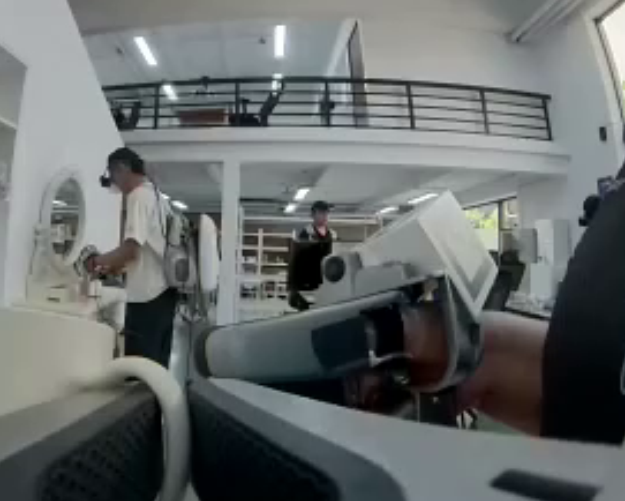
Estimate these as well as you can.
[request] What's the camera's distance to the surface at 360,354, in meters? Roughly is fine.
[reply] 0.17 m, roughly.
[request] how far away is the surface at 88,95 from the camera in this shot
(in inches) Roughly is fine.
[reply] 81 in from the camera.
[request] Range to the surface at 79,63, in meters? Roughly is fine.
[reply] Depth: 1.87 m.
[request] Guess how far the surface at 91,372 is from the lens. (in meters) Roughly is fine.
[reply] Around 0.09 m.
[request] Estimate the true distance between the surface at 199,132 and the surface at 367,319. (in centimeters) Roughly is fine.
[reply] About 518 cm apart.
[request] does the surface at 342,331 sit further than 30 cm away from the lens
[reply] nope
